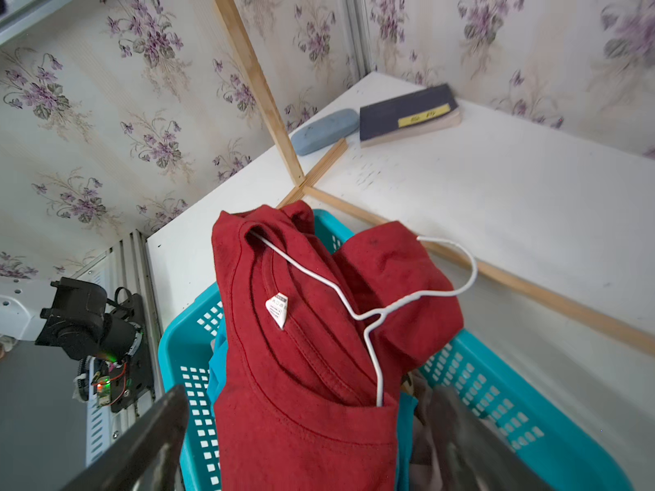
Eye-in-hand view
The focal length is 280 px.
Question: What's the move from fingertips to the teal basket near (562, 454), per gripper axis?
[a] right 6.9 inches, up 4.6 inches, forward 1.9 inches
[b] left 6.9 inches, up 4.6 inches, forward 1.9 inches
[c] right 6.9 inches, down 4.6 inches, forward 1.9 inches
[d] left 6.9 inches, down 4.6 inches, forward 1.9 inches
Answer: [c] right 6.9 inches, down 4.6 inches, forward 1.9 inches

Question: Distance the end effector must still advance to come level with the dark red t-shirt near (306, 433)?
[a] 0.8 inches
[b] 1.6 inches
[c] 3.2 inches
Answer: [b] 1.6 inches

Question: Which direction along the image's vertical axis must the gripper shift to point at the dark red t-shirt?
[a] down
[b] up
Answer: [a] down

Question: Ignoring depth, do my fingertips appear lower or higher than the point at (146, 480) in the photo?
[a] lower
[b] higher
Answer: [b] higher

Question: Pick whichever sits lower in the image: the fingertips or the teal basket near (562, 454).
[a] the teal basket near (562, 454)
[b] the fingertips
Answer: [a] the teal basket near (562, 454)

